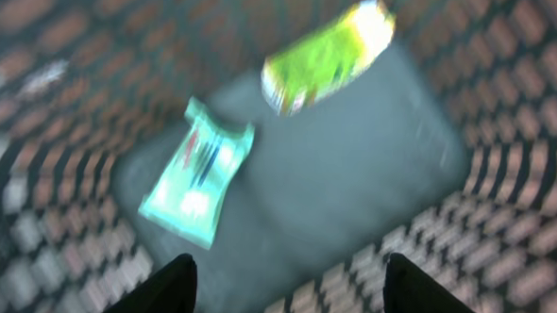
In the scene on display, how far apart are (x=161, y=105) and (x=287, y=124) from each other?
13.1 cm

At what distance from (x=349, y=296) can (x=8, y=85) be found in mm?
283

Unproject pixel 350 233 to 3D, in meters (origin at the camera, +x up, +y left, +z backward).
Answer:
(-0.084, -0.079, -0.330)

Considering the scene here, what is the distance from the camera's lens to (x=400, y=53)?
332 mm

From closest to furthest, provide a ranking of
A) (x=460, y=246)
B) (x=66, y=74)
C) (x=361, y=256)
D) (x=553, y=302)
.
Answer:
(x=553, y=302)
(x=66, y=74)
(x=460, y=246)
(x=361, y=256)

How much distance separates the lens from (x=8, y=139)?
0.21m

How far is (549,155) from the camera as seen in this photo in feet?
0.73

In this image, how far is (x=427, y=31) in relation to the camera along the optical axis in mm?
287

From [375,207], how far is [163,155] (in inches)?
9.39

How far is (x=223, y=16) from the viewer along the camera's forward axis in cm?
22.2

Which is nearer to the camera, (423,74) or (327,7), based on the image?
(327,7)

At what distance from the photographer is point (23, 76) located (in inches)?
6.83

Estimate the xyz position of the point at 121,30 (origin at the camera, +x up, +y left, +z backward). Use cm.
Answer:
(7.5, 9.3, -18.3)

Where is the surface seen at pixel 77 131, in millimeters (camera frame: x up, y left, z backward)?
(20, 161, -249)

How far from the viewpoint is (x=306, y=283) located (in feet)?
1.08

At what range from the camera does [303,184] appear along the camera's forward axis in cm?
33.8

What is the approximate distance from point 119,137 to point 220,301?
20.3 centimetres

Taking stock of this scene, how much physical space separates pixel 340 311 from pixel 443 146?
0.20m

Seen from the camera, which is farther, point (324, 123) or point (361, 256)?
point (324, 123)

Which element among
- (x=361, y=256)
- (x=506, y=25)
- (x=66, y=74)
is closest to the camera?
(x=66, y=74)

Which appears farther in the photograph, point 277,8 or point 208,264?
point 208,264

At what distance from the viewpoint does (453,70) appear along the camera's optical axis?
11.14 inches

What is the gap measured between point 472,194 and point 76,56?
339 millimetres
